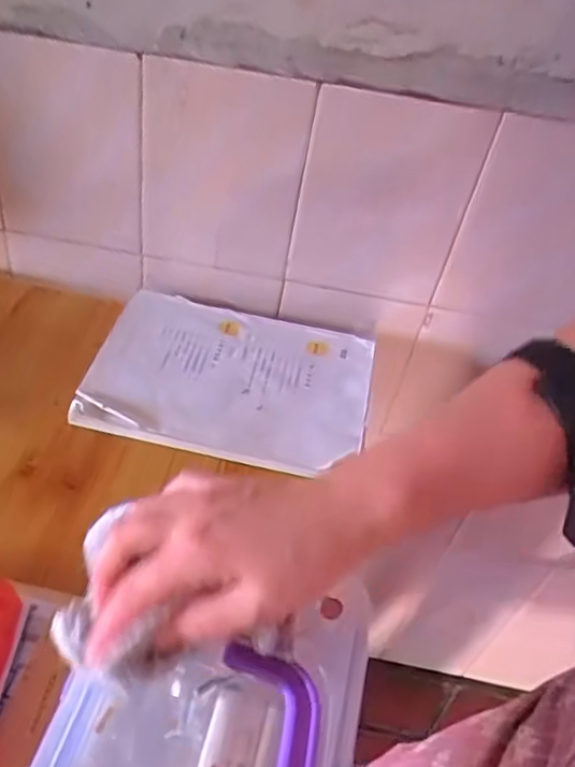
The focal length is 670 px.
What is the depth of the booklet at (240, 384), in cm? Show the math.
Opposite edges: (92, 362), (366, 422)
Physical size ≈ 26.8 cm
Size in pixels = √((366 - 92)² + (422 - 362)²) = 280 px
Depth = focal length · physical size / size in pixels = 670 · 26.8 / 280 = 64.1 cm
